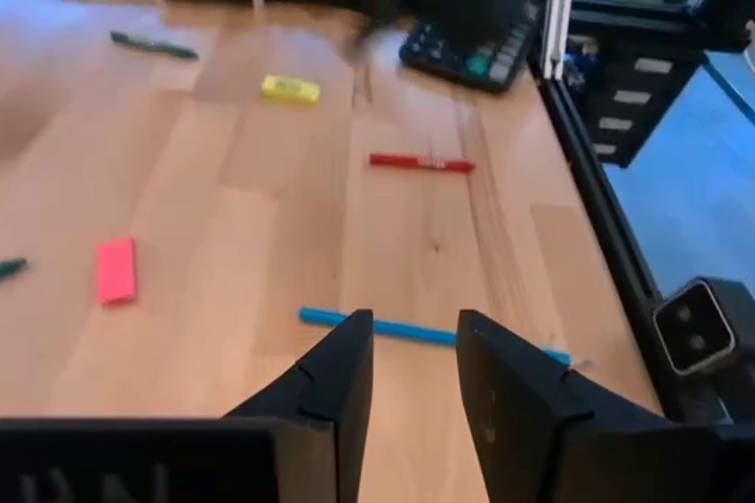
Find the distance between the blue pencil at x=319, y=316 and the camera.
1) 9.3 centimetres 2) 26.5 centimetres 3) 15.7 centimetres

2

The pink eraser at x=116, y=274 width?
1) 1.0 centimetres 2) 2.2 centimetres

2

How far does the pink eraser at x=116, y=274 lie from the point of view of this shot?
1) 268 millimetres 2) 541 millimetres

1

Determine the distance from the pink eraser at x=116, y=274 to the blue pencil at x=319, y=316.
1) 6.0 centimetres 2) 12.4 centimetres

2

